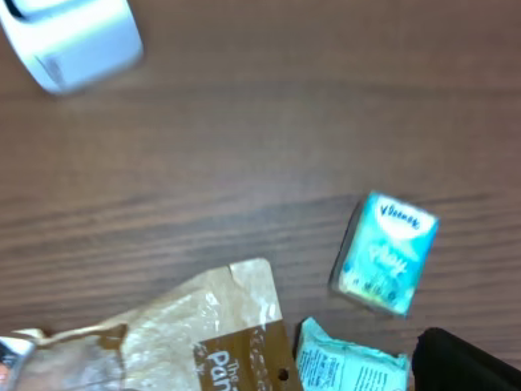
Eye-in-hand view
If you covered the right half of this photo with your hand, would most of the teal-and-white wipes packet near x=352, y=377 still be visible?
No.
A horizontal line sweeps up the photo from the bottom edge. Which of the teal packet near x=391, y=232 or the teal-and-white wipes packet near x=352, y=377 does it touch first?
The teal-and-white wipes packet.
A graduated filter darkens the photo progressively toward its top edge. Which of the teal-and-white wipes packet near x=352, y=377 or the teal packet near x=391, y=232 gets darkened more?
The teal packet.
